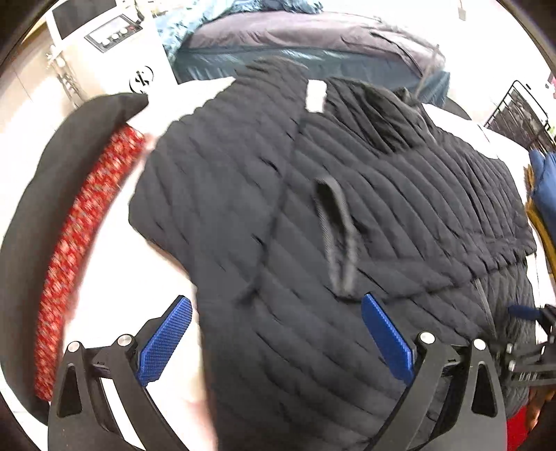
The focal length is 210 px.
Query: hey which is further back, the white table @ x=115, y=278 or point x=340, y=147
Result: point x=340, y=147
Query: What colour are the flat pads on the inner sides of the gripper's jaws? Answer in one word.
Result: Blue
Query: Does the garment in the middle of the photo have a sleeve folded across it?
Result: Yes, a sleeve is folded across the garment.
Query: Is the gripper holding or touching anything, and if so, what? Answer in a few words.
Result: Nothing, its jaws are open
